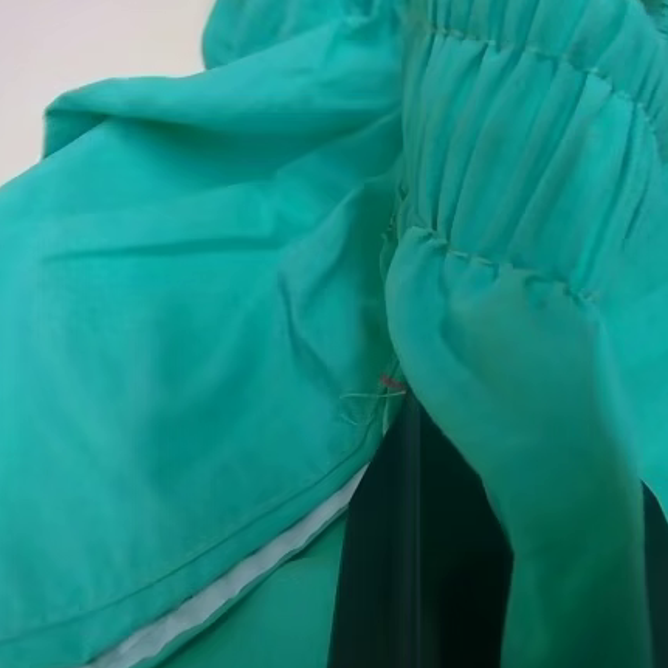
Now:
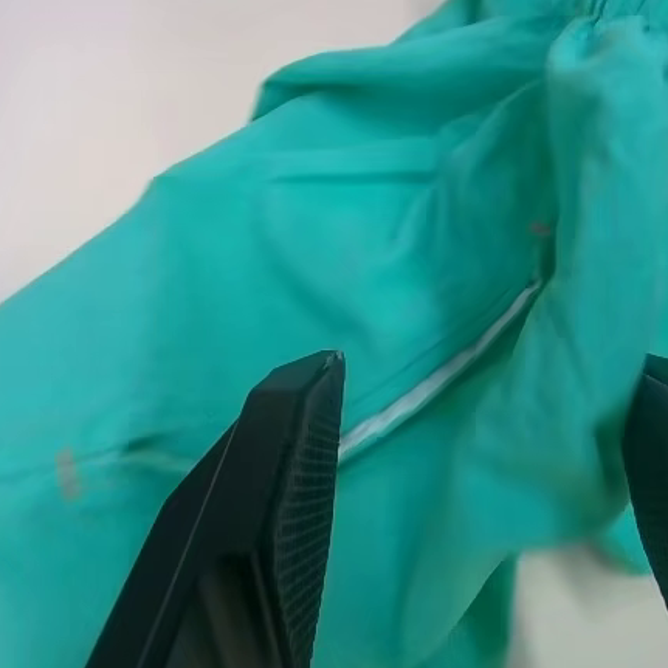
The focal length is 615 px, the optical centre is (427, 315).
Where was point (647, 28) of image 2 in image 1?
moved
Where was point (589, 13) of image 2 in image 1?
moved
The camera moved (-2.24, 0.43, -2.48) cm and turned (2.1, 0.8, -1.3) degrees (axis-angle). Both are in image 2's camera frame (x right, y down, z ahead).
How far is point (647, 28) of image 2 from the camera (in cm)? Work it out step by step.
In image 1: it moved, so can't triangulate
Depth by eye ≈ 9.2 cm
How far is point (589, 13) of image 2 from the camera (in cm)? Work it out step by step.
In image 1: it moved, so can't triangulate
Depth by eye ≈ 9.7 cm
